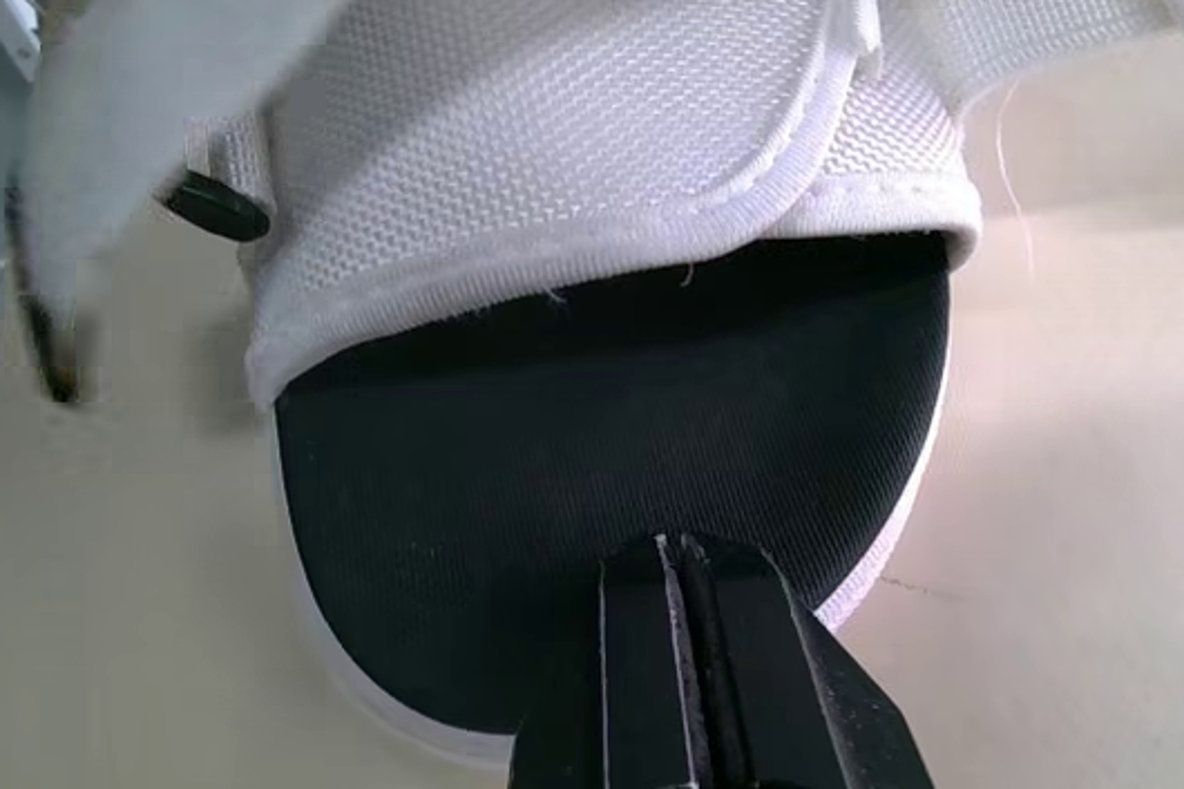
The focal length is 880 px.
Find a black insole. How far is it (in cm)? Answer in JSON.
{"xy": [742, 396], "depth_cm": 11.3}
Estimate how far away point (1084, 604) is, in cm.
10.6
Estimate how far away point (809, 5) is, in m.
0.094
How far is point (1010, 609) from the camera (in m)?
0.105
